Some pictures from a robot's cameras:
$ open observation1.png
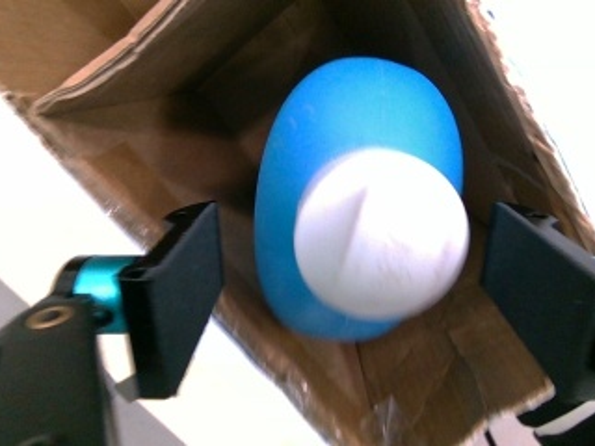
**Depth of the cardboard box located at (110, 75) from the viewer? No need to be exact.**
The depth is 9 cm.

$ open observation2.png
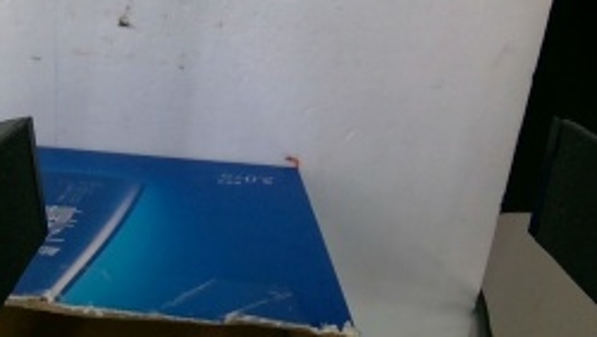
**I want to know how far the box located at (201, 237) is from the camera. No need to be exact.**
23 cm or so.

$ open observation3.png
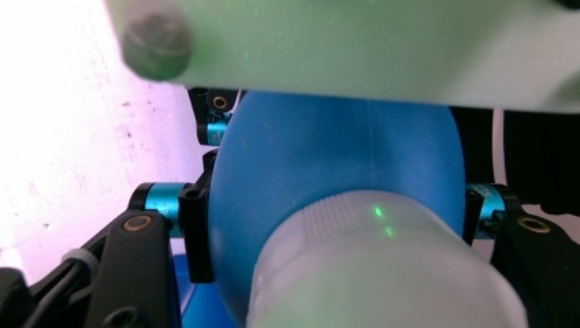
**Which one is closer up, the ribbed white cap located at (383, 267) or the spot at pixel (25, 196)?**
The ribbed white cap located at (383, 267) is closer to the camera.

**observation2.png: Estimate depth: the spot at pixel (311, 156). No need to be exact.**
Maybe 34 cm.

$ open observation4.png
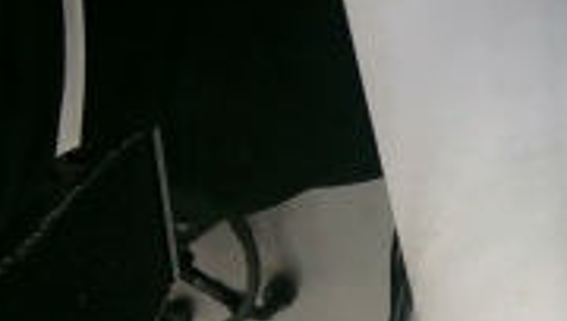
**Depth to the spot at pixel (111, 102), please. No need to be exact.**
Close to 43 cm.

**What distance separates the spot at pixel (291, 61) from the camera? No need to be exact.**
45 cm from the camera.

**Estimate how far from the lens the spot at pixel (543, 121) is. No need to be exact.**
31 cm, roughly.

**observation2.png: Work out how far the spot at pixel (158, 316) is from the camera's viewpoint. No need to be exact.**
Somewhere near 17 cm.

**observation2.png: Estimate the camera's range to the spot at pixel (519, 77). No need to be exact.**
34 cm.

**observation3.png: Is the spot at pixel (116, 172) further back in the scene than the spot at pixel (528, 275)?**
yes

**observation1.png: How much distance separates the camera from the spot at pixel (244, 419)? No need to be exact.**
I'd say 34 cm.

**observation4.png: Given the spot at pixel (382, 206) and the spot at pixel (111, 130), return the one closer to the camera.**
The spot at pixel (111, 130) is nearer.

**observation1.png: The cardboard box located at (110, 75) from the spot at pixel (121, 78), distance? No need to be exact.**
About 1 cm.

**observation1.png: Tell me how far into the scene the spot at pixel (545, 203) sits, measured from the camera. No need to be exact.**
9 cm, roughly.

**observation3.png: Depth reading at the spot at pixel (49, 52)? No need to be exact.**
Maybe 29 cm.

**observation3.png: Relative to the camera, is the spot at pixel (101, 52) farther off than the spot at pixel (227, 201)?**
yes

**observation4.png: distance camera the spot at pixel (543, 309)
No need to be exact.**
35 cm from the camera.

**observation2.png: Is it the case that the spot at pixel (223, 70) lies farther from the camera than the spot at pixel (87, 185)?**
yes

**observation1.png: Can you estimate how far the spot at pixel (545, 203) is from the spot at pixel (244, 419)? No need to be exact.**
~31 cm

